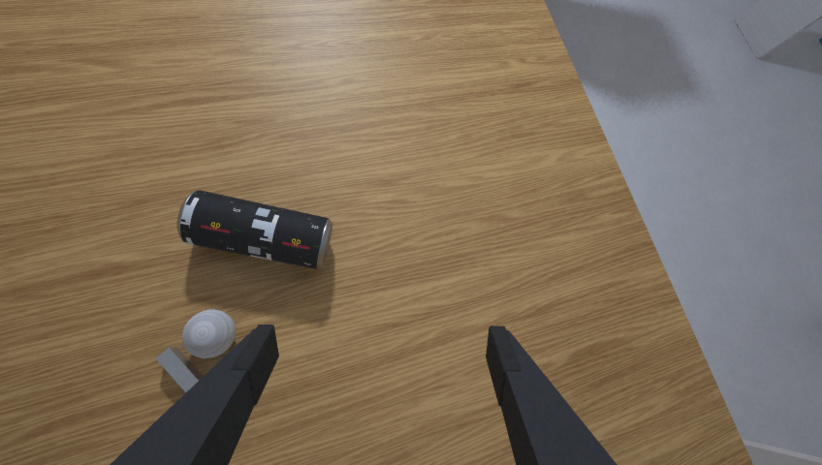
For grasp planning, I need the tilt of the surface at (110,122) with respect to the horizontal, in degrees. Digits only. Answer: 0
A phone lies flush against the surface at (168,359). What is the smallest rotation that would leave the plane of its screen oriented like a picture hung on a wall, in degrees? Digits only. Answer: 90
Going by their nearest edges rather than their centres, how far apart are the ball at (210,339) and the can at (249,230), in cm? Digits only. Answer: 5.5
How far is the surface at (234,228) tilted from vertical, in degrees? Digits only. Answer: 70
